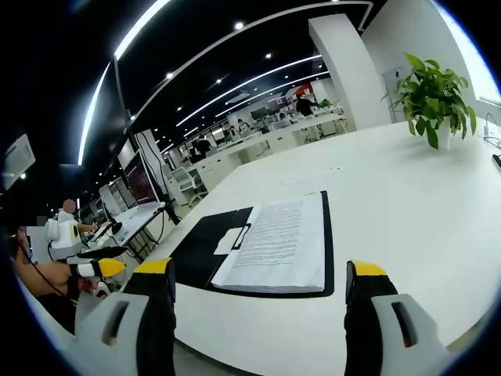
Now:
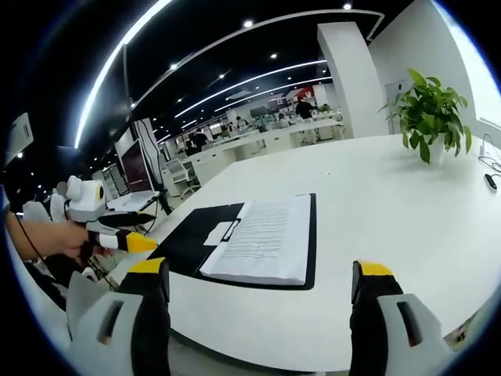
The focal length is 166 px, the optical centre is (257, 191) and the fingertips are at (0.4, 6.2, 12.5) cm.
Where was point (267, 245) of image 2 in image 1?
[281, 251]
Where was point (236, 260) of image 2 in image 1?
[249, 269]
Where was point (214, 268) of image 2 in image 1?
[226, 279]
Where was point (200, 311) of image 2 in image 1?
[213, 325]
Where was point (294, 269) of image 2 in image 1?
[312, 275]
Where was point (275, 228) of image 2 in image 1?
[287, 231]
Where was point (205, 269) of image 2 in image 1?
[217, 281]
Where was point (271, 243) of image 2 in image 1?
[284, 248]
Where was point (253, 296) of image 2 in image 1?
[269, 307]
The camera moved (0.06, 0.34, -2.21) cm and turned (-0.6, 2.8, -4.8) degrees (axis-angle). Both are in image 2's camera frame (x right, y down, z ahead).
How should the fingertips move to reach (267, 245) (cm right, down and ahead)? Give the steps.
Same point in image 1: (281, 251)
Lens distortion: small
With the camera's turn undone = (281, 251) rotated by (0.6, -2.8, 4.8) degrees = (268, 250)
Parallax in y = 250 − 245 = 5 px, too small to triangulate
Depth by eye ≈ 33.3 cm
Right of the camera ≈ 2.1 cm
Down from the camera ≈ 11.3 cm
From the fingertips = (right, down, depth) − fingertips = (2.1, 11.3, 33.3) − (0.4, 6.2, 12.5) = (1.7, 5.1, 20.8) cm
Between the fingers? no
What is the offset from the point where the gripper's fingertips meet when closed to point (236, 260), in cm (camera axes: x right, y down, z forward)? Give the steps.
Same point in image 1: (249, 269)
Lens distortion: small
With the camera's turn undone = (249, 269) rotated by (0.6, -2.8, 4.8) degrees = (234, 266)
Parallax in y = 266 − 260 = 6 px, too small to triangulate
Depth by eye ≈ 31.6 cm
Right of the camera ≈ -4.2 cm
Down from the camera ≈ 14.1 cm
From the fingertips = (right, down, depth) − fingertips = (-4.2, 14.1, 31.6) − (0.4, 6.2, 12.5) = (-4.6, 7.9, 19.1) cm
Between the fingers? no
